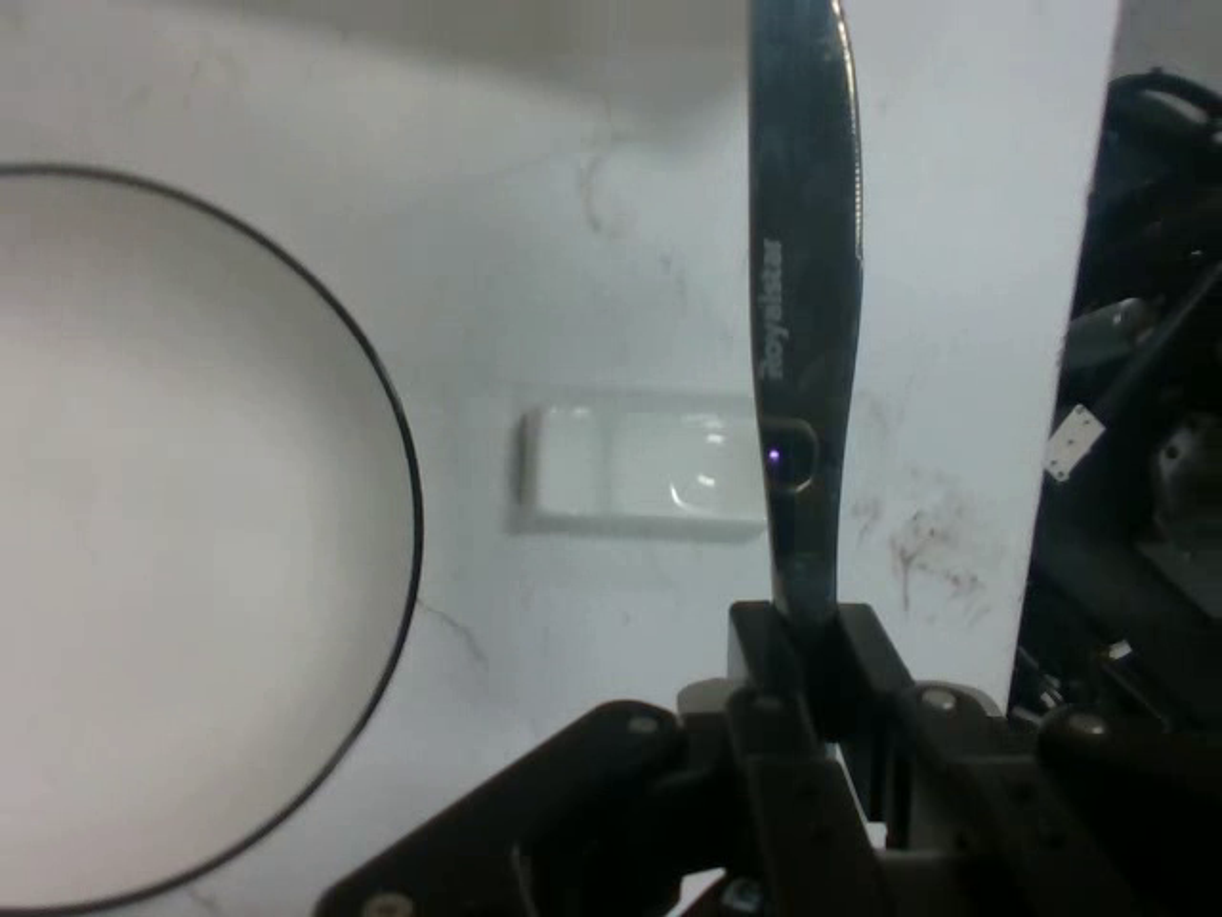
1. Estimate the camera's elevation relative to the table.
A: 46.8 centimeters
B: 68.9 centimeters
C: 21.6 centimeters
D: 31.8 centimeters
D: 31.8 centimeters
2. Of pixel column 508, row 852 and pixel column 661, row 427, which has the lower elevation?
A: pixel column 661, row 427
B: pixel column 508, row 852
A: pixel column 661, row 427
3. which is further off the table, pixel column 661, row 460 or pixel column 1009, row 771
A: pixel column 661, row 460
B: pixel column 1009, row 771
B: pixel column 1009, row 771
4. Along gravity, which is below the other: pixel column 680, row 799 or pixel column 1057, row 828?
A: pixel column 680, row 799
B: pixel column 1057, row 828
A: pixel column 680, row 799
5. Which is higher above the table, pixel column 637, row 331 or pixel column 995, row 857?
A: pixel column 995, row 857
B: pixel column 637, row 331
A: pixel column 995, row 857
